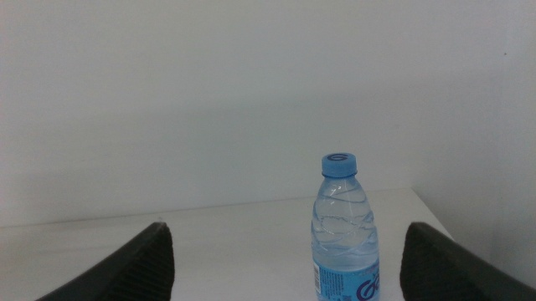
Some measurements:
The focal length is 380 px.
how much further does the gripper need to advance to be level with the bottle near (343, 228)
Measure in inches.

8.1 inches

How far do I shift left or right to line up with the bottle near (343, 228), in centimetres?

Right 6.5 centimetres

